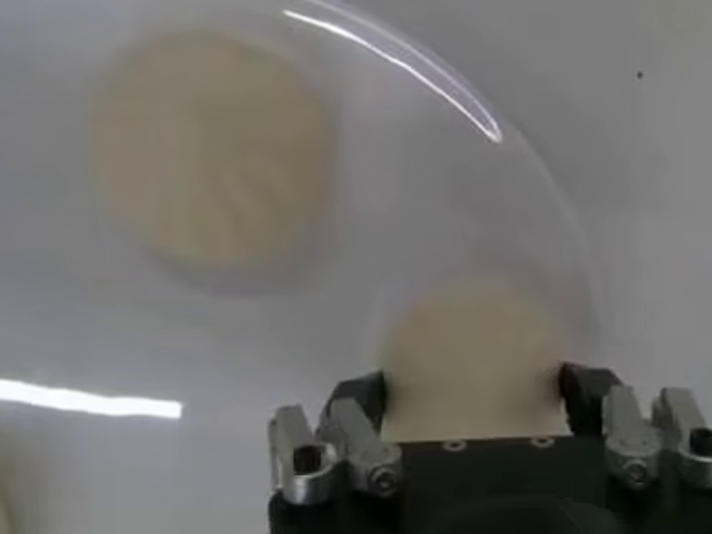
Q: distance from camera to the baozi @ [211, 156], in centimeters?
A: about 24.4 cm
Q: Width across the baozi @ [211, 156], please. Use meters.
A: about 0.098 m
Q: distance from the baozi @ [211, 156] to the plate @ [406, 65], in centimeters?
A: about 8.7 cm
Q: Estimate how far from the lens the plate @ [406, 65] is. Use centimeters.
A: about 24.5 cm
